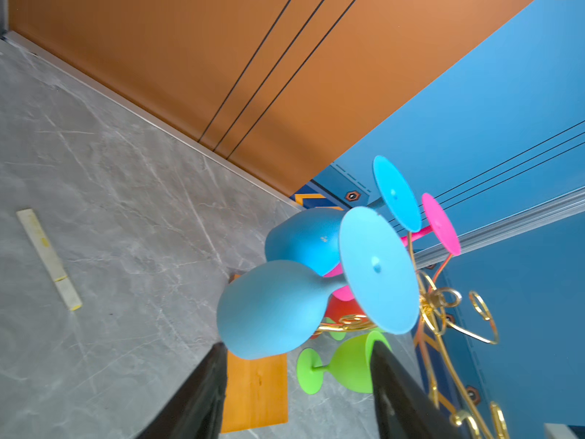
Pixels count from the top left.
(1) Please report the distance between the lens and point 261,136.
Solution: 56.4 centimeters.
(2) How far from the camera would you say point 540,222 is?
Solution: 71.4 centimeters.
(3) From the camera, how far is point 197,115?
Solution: 52.6 centimeters.
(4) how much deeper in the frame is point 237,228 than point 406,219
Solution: 30.7 centimeters.
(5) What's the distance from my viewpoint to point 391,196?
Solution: 22.5 centimeters.
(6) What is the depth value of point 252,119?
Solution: 53.2 centimeters.
